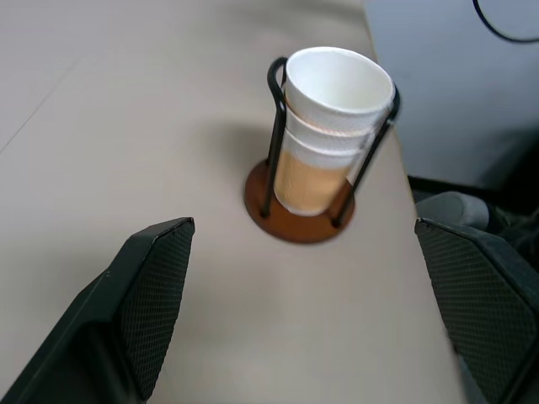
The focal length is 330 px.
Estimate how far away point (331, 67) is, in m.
0.239
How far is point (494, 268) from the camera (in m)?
0.068
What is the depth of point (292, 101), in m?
0.214
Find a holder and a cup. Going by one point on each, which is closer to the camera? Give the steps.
Holder: at (292, 227), depth ≈ 29.2 cm
Cup: at (338, 90), depth ≈ 24.3 cm
Depths: 24.3 < 29.2
Closer: cup
